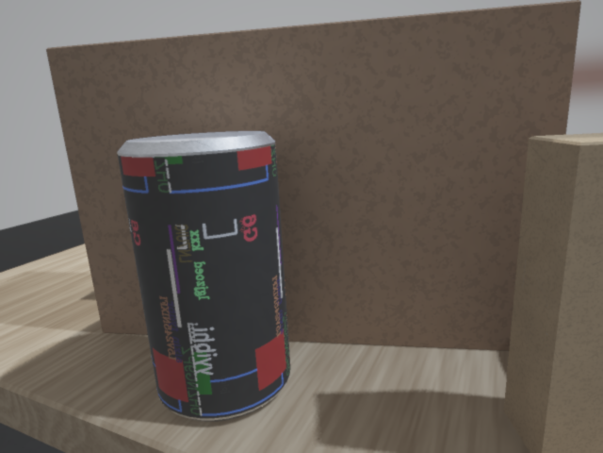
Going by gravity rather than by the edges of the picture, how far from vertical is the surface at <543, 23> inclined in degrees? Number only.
0
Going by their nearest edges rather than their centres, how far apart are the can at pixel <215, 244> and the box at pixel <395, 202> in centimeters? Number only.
0.6
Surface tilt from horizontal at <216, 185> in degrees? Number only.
90
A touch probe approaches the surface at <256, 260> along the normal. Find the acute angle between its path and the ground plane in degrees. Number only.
0
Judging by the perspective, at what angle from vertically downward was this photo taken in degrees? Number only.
74
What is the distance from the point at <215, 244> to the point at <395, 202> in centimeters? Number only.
9.8
